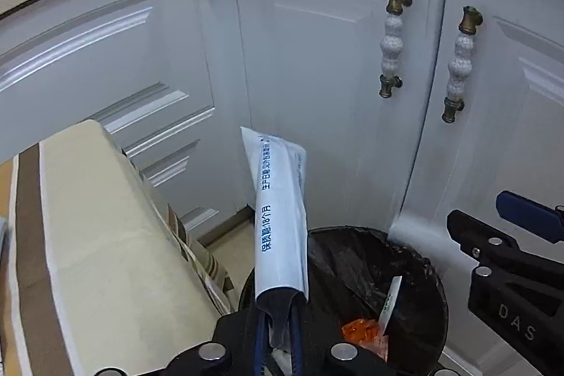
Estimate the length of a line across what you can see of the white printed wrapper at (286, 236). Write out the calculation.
True size ~ 2.0 cm
Endpoints: (255, 240), (306, 235)
Size in pixels = sqrt((306 - 255)**2 + (240 - 235)**2) = 51 px
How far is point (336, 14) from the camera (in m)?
0.341
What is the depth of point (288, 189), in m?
0.142
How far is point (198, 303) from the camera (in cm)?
17.3
